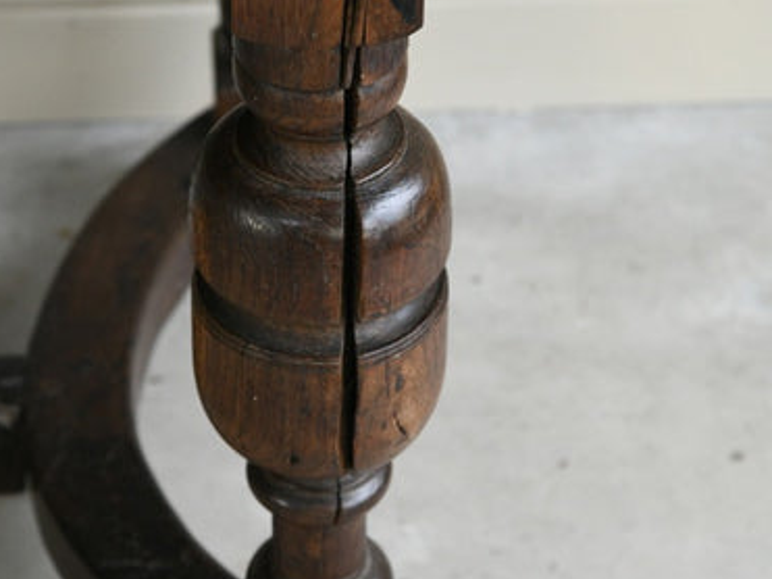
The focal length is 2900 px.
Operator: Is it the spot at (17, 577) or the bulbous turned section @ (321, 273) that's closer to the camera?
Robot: the bulbous turned section @ (321, 273)
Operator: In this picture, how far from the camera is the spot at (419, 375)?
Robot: 166 centimeters
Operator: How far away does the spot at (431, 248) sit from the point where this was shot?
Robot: 163 centimeters
